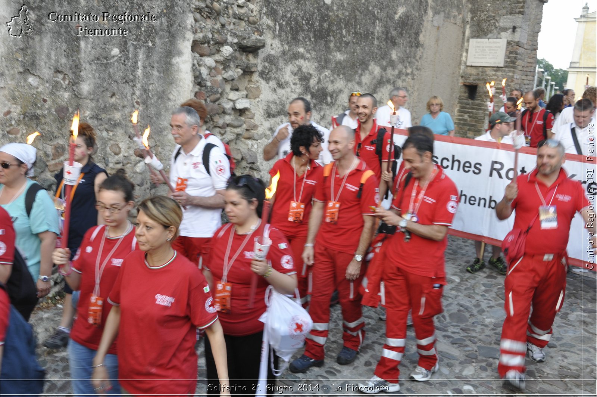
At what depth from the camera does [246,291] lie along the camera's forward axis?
11.0 ft

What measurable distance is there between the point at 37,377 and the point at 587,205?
4252 millimetres

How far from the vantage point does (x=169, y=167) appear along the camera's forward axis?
6.82 meters

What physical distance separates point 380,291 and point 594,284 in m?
4.16

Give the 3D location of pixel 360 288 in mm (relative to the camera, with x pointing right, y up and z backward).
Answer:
(543, -788, -4797)

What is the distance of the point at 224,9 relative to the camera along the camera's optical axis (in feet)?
24.6

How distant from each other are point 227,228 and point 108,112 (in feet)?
10.4

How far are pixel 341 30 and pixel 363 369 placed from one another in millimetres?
6886

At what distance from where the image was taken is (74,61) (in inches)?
220

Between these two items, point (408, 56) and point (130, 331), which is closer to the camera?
point (130, 331)

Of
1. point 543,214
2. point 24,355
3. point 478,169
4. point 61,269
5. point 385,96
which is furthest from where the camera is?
point 385,96

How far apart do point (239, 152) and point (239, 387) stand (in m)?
5.18

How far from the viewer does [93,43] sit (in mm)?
5711

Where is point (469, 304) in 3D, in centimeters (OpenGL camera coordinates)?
(199, -124, -634)

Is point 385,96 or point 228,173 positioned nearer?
point 228,173

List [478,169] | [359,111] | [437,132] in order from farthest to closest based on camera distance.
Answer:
[437,132]
[478,169]
[359,111]

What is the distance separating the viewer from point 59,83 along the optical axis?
18.0 feet

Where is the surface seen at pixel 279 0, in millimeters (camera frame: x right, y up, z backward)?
(-289, 3024, -8352)

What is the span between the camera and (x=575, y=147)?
6836mm

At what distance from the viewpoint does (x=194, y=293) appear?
2.82 meters

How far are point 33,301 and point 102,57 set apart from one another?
10.9ft

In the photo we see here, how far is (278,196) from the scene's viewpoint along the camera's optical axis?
5.24 metres

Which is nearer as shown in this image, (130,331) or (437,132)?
(130,331)
